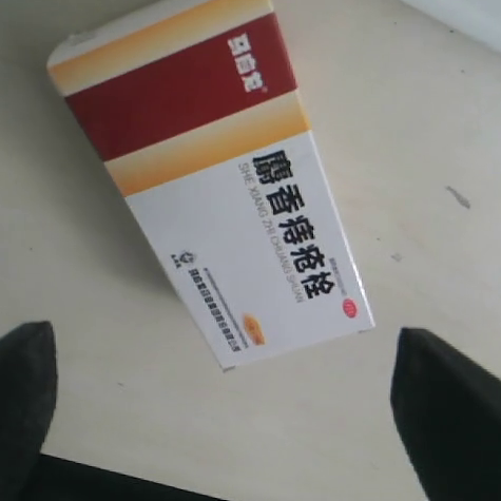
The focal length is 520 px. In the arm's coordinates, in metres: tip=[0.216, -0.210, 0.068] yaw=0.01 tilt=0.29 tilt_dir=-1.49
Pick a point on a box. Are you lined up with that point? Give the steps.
Box: at (179, 90)
Going straight down, the gripper lands at: (228, 234)
Offset right in the image ≈ -0.012 m
Offset up in the image ≈ 0.045 m
Image right, in the arm's axes = (cos(yaw), sin(yaw)) = (cos(0.01), sin(0.01)) = (1.000, 0.010)
Image up, in the arm's axes = (-sin(yaw), cos(yaw)) = (-0.010, 1.000)
Move = offset right * image right + offset up * image up = -0.012 * (1.000, 0.010) + 0.045 * (-0.010, 1.000) = (-0.012, 0.045) m
Goal = tip + move = (0.216, -0.210) + (-0.012, 0.045) = (0.204, -0.165) m
Distance to move = sqrt((-0.012)^2 + 0.045^2) = 0.047 m
Lined up (within 0.02 m)? 0.047 >= 0.02, so no
